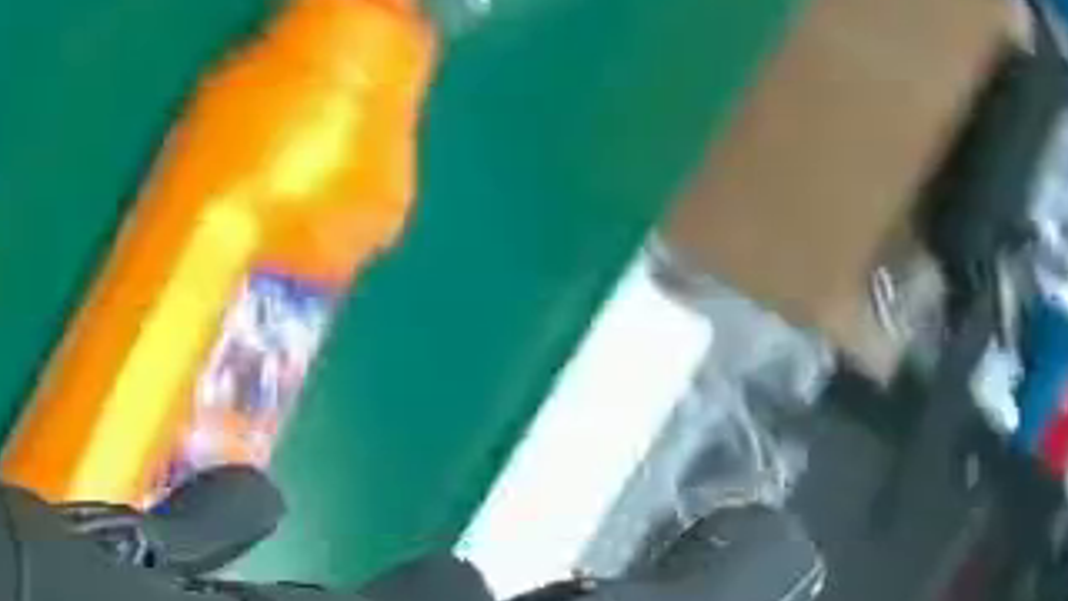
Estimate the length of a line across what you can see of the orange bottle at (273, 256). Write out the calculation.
Real span ~ 7.0 cm
Endpoints: (145, 188), (343, 293)
Apparent span = sqrt((343 - 145)**2 + (293 - 188)**2) = 224 px
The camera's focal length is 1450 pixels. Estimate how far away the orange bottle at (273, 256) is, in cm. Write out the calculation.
Depth = focal length * real span / apparent span = 1450 * 7.0 / 224 = 45.3 cm
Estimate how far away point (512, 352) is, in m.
0.76
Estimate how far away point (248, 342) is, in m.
0.45
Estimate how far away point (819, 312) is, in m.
0.77
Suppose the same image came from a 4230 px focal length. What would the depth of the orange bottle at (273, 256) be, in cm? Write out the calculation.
Depth = focal length * real span / apparent span = 4230 * 7.0 / 224 = 132.2 cm
